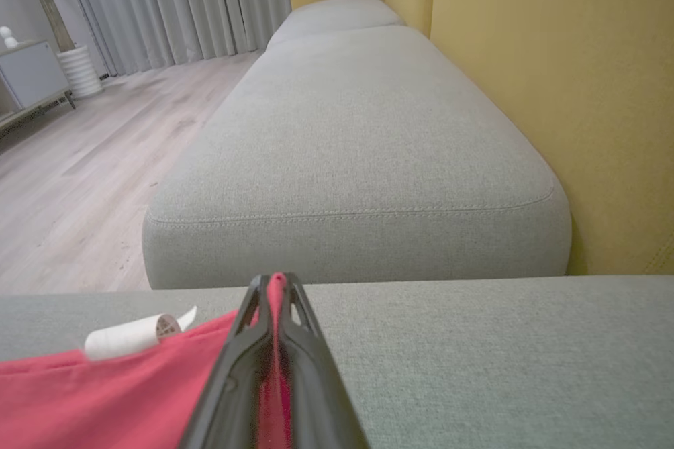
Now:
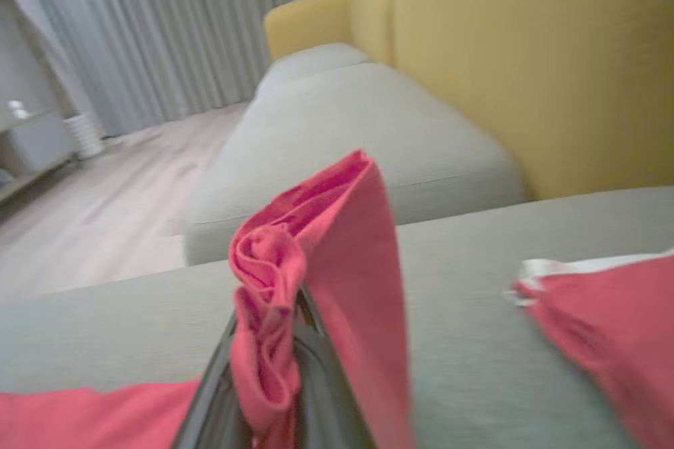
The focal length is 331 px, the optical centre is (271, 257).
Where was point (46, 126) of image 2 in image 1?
[37, 59]
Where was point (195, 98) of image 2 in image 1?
[204, 41]
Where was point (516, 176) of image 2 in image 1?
[566, 218]
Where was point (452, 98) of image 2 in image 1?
[493, 88]
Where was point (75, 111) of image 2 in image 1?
[73, 44]
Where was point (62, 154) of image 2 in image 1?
[55, 92]
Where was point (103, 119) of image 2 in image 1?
[103, 55]
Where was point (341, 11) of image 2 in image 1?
out of view
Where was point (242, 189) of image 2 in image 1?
[216, 183]
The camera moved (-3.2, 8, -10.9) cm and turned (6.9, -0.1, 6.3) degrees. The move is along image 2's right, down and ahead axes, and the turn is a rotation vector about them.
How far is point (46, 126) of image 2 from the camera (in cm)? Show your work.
Same point in image 1: (37, 59)
Lens distortion: too large to triangulate
Depth by eye ≈ 246.5 cm
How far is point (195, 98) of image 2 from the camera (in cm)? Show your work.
Same point in image 1: (204, 41)
Lens distortion: small
Without the rotation = (204, 41) rotated by (-6.9, 0.1, -6.3) degrees = (189, 102)
Parallax in x = 189 - 195 = -6 px, too small to triangulate
Depth by eye ≈ 340.4 cm
